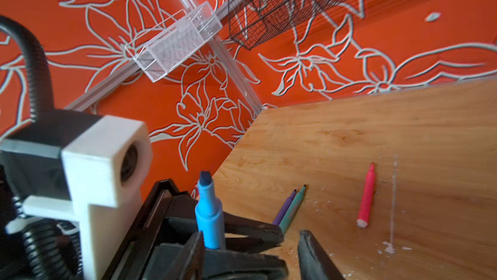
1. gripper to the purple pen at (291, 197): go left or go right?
Right
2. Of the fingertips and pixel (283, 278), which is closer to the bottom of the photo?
Pixel (283, 278)
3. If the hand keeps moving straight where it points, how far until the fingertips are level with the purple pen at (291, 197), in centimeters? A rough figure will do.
27 cm
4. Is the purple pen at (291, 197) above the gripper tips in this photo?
Yes
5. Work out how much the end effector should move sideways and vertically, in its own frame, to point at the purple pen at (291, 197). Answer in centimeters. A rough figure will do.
Right: 9 cm / down: 24 cm
